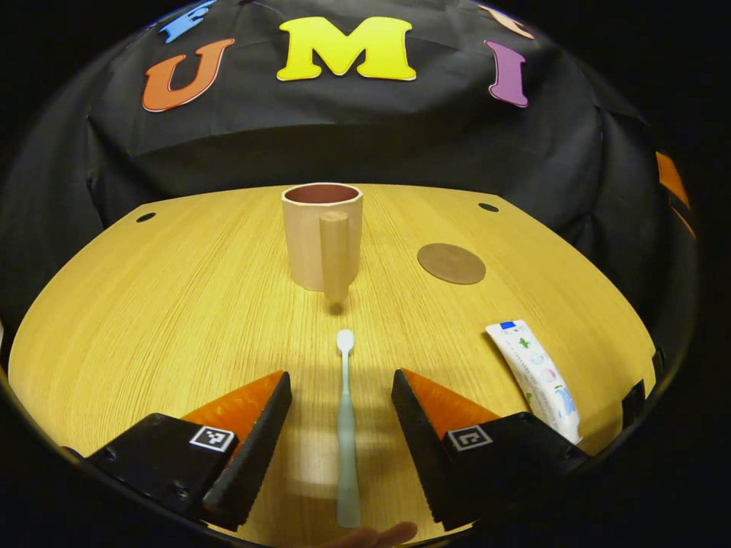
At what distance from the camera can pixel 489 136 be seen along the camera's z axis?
0.520 m

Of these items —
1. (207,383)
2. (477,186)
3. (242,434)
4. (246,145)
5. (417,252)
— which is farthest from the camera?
(477,186)

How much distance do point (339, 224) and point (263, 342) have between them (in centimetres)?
12.8

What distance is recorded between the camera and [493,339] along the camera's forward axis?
0.641ft

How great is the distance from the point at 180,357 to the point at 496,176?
0.820 metres

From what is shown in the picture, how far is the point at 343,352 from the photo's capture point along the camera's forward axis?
0.598 feet

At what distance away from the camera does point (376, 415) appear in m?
0.146

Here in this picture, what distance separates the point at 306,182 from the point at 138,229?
43.6 centimetres

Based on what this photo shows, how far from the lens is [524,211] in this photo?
65.6cm

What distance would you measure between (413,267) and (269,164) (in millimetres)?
476

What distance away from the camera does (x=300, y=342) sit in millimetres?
192

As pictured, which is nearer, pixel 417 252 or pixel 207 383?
pixel 207 383

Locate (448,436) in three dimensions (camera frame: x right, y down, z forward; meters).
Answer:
(0.035, 0.072, 0.071)

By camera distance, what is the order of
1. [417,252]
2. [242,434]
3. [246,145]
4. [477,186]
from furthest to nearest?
[477,186], [246,145], [417,252], [242,434]

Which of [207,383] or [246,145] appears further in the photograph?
[246,145]

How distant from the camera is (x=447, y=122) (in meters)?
0.493

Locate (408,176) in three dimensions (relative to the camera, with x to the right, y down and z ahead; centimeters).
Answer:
(11.8, -29.4, 59.3)

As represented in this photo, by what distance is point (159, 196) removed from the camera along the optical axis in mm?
489

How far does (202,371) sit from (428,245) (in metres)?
0.326

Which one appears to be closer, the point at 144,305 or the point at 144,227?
the point at 144,305

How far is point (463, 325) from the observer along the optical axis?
0.727 ft

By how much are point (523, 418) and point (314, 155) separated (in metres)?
0.634

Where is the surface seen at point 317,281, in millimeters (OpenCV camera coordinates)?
(-48, 9, 237)
